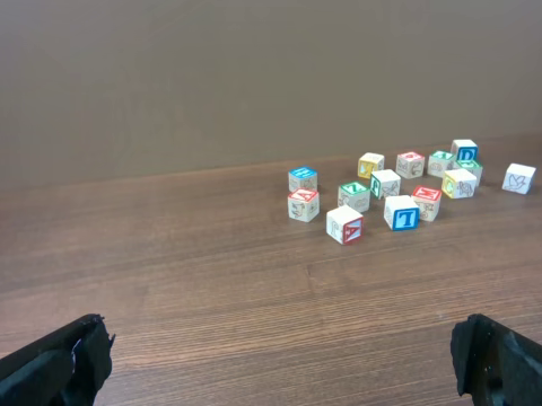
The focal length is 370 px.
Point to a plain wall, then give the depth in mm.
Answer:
(208,78), 551 mm

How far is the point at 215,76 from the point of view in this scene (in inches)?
21.67

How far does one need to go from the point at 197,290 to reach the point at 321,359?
142mm

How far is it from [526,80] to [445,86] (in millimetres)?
151

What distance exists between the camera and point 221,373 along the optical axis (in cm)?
28.2

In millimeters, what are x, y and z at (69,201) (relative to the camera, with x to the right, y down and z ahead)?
(-298, -3, 555)

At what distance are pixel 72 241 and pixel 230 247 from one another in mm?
200

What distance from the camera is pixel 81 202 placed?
0.55 metres

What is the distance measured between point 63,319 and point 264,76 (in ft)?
1.35

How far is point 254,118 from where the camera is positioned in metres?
0.59

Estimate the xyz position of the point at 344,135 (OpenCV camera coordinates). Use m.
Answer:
(0.127, -0.115, 0.622)

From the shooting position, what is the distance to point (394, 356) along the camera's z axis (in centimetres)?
28.2

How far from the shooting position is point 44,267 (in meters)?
0.42

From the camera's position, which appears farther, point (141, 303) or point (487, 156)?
point (487, 156)

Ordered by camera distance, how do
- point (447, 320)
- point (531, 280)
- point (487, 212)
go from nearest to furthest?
point (447, 320) < point (531, 280) < point (487, 212)

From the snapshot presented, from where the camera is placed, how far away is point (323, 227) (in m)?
0.45

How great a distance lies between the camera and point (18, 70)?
1.706 feet

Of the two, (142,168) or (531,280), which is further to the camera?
(142,168)
